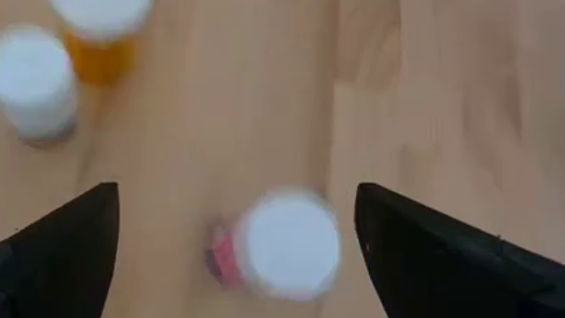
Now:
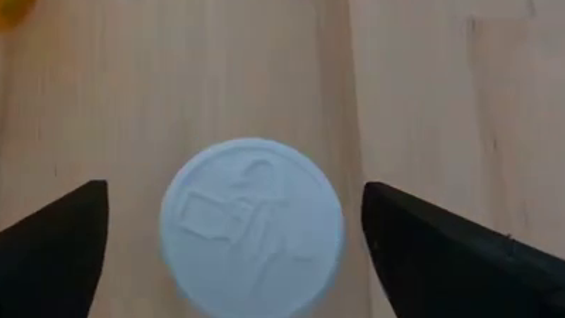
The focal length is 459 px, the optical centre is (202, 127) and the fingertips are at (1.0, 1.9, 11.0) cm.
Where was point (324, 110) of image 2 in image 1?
[306, 184]
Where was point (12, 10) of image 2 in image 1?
[112, 75]
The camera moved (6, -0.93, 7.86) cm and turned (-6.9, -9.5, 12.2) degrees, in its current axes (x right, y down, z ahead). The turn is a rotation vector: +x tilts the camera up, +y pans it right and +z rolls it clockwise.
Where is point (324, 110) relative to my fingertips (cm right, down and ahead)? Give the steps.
Match in image 1: (306, 184)
Lens distortion: small
Without the rotation = (306, 184) rotated by (6.9, 9.5, -12.2) degrees = (393, 98)
Disparity in x = 393 − 324 = 69 px
Pixels from centre = 393 − 202 = 191 px
Depth = (focal length × move right − pixels from centre × move ahead) / disparity = (459 × 6 − 191 × 7.86) / 69 = (2754 − 1501.26) / 69 = 1252.74 / 69 = 18.2 cm
Right of the camera = (x − centre x) × depth / focal length = (324 − 202) × 18.2 / 459 = 4.8 cm
Down from the camera = (y − centre y) × depth / focal length = (110 − 127) × 18.2 / 459 = -0.7 cm
From the fingertips = (right, down, depth) − fingertips = (4.8, -0.7, 18.2) − (1.0, 1.9, 11.0) = (3.8, -2.6, 7.2) cm
Would the fingertips close on that exact spot? no
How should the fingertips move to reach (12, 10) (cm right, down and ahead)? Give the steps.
Match in image 1: (112, 75)
Lens distortion: small
Without the rotation = (112, 75) rotated by (6.9, 9.5, -12.2) degrees = (173, 32)
Disparity in x = 173 − 12 = 161 px
Pixels from centre = 173 − 202 = -29 px
Depth = (focal length × move right − pixels from centre × move ahead) / disparity = (459 × 6 − (-29) × 7.86) / 161 = (2754 − (-227.94)) / 161 = 2981.94 / 161 = 18.5 cm
Right of the camera = (x − centre x) × depth / focal length = (12 − 202) × 18.5 / 459 = -7.7 cm
Down from the camera = (y − centre y) × depth / focal length = (10 − 127) × 18.5 / 459 = -4.7 cm
From the fingertips = (right, down, depth) − fingertips = (-7.7, -4.7, 18.5) − (1.0, 1.9, 11.0) = (-8.7, -6.6, 7.5) cm
Would the fingertips close on that exact spot? no
